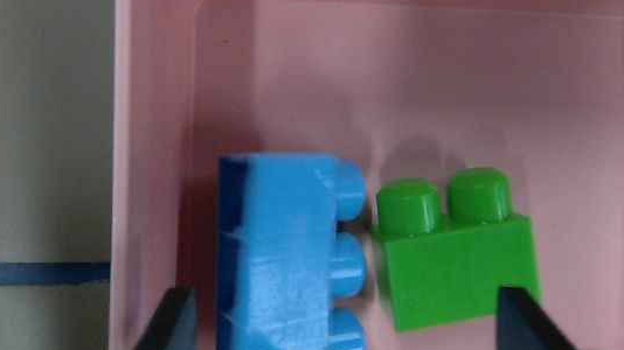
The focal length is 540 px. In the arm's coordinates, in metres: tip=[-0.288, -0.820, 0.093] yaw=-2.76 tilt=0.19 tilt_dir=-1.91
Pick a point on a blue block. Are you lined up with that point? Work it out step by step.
Blue block: at (286, 263)
Spot straight below the gripper: (329, 260)
Gap right in the picture ≈ -0.016 m
Gap up in the picture ≈ 0.001 m
Picture right, in the arm's axes = (cos(yaw), sin(yaw)) = (cos(-2.76), sin(-2.76)) = (-0.928, -0.372)
Picture up, in the arm's axes = (-sin(yaw), cos(yaw)) = (0.372, -0.928)
Move = gap right · picture right + gap up · picture up = -0.016 · (-0.928, -0.372) + 0.001 · (0.372, -0.928) = (0.015, 0.005) m
New position = tip + move = (-0.288, -0.820) + (0.015, 0.005) = (-0.273, -0.815) m
Distance to move = √(0.015² + 0.005²) = 0.016 m
Lined up (within 0.02 m)? 0.016 < 0.02, so yes
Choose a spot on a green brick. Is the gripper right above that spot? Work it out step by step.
Green brick: at (442, 265)
Spot straight below the gripper: (329, 260)
Gap right in the picture ≈ 0.049 m
Gap up in the picture ≈ -0.007 m
Picture right, in the arm's axes = (cos(yaw), sin(yaw)) = (cos(-2.76), sin(-2.76)) = (-0.928, -0.372)
Picture up, in the arm's axes = (-sin(yaw), cos(yaw)) = (0.372, -0.928)
Move = gap right · picture right + gap up · picture up = 0.049 · (-0.928, -0.372) + (-0.007) · (0.372, -0.928) = (-0.048, -0.012) m
New position = tip + move = (-0.288, -0.820) + (-0.048, -0.012) = (-0.336, -0.832) m
Distance to move = √((-0.048)² + (-0.012)²) = 0.049 m
Lined up (within 0.02 m)? 0.049 ≥ 0.02, so no
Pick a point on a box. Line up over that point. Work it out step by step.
Box: at (403, 35)
Spot straight below the gripper: (329, 260)
Gap right in the picture ≈ 0.044 m
Gap up in the picture ≈ 0.092 m
Picture right, in the arm's axes = (cos(yaw), sin(yaw)) = (cos(-2.76), sin(-2.76)) = (-0.928, -0.372)
Picture up, in the arm's axes = (-sin(yaw), cos(yaw)) = (0.372, -0.928)
Move = gap right · picture right + gap up · picture up = 0.044 · (-0.928, -0.372) + 0.092 · (0.372, -0.928) = (-0.007, -0.102) m
New position = tip + move = (-0.288, -0.820) + (-0.007, -0.102) = (-0.295, -0.922) m
Distance to move = √((-0.007)² + (-0.102)²) = 0.102 m
Lined up before moving (within 0.02 m)? 0.102 ≥ 0.02, so no
